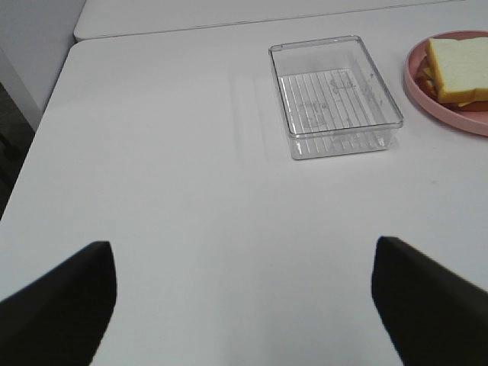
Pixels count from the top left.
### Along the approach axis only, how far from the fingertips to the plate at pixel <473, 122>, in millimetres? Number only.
339

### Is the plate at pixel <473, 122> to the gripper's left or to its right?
right

